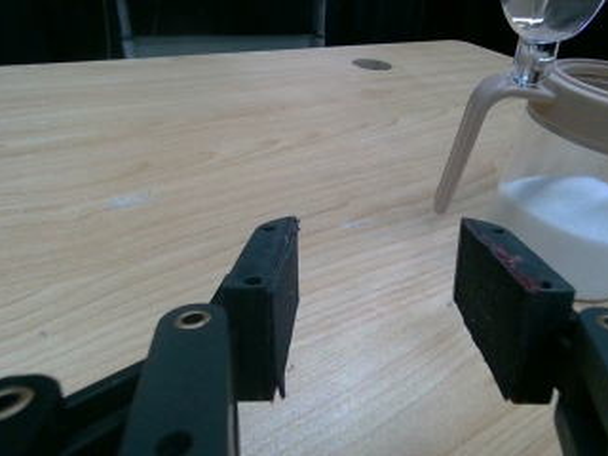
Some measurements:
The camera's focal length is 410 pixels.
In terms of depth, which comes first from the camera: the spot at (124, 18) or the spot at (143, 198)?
The spot at (143, 198).
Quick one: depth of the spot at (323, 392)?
148 mm.
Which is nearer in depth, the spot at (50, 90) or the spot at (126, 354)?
The spot at (126, 354).
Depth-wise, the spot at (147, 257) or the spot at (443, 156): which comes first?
The spot at (147, 257).
